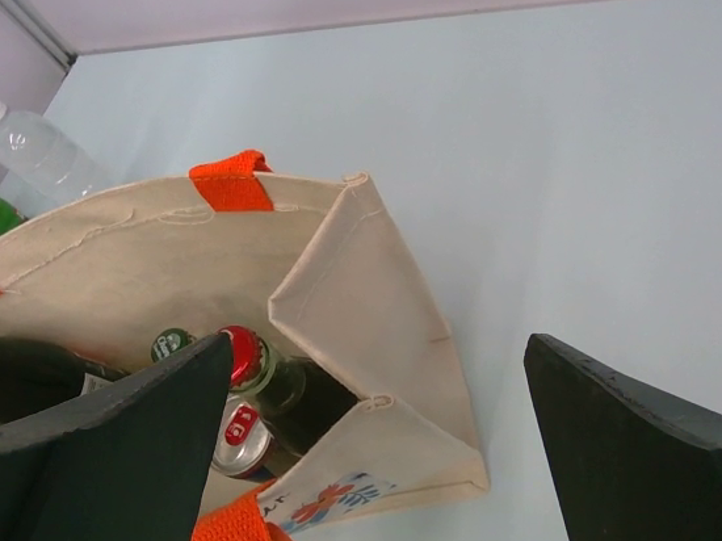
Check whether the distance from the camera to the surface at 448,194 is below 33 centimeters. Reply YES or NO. NO
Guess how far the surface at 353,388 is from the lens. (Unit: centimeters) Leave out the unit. 19.6
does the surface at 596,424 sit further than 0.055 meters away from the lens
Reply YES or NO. YES
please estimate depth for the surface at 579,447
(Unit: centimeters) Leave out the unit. 10.7
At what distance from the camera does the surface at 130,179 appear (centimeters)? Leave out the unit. 68.5
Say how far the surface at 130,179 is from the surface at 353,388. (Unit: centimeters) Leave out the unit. 59.6
